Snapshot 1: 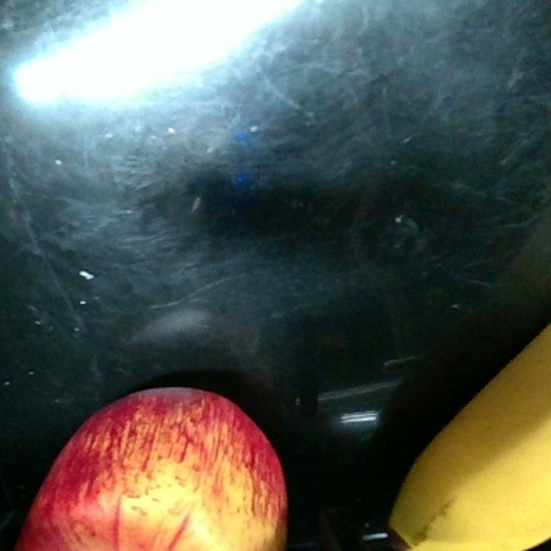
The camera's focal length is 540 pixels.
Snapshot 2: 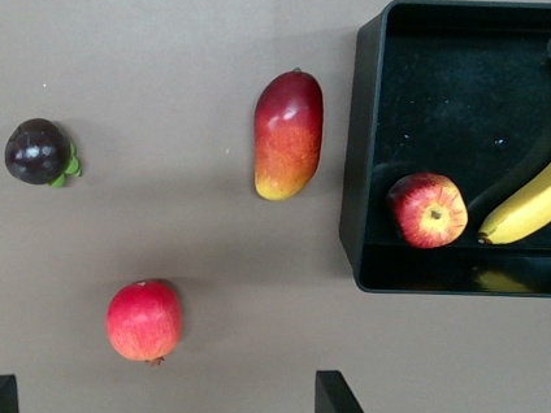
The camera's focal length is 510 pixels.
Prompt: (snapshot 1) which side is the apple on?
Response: Left.

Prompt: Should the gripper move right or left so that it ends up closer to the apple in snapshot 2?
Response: Right.

